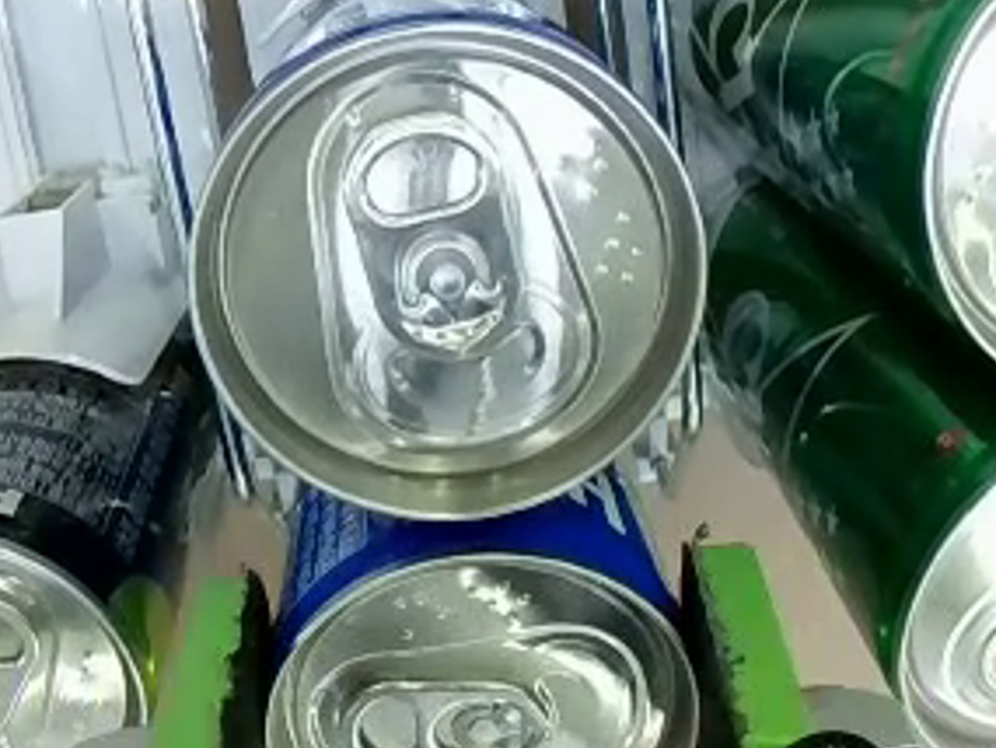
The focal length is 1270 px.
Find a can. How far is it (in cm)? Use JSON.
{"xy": [487, 707], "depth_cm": 13.3}
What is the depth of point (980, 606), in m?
0.136
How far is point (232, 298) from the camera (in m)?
0.125
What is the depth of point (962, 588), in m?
0.135
